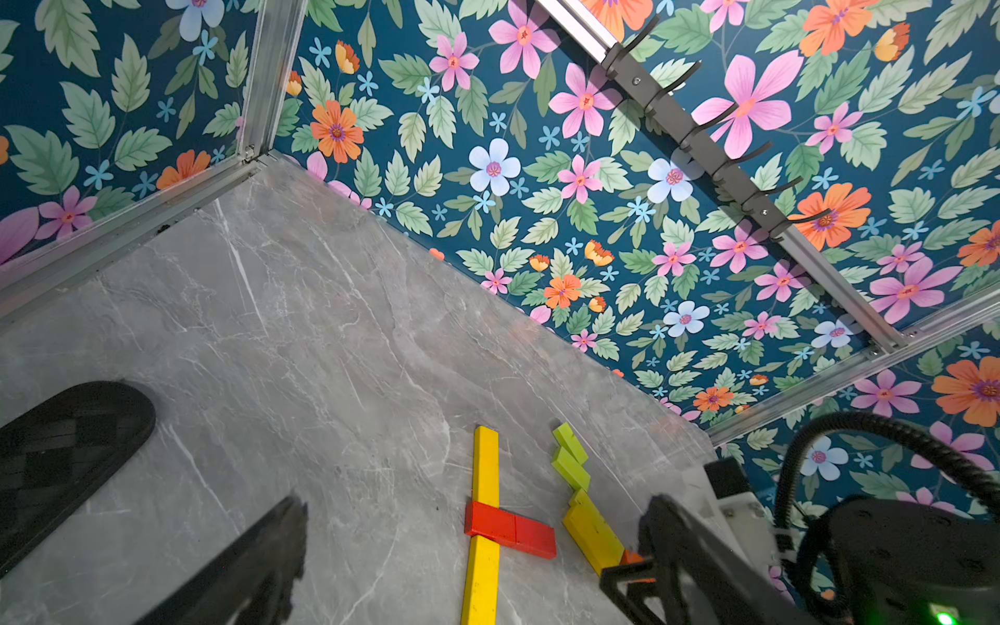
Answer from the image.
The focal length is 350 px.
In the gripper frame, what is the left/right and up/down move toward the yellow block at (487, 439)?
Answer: Aligning the claw with the yellow block at (487, 439) in the end effector's frame takes 0.2 inches right and 9.6 inches down.
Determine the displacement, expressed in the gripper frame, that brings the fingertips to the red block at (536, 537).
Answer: Looks like 2.4 inches right, 12.2 inches down and 7.5 inches forward.
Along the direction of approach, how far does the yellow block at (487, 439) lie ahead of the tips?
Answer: 10.6 inches forward.
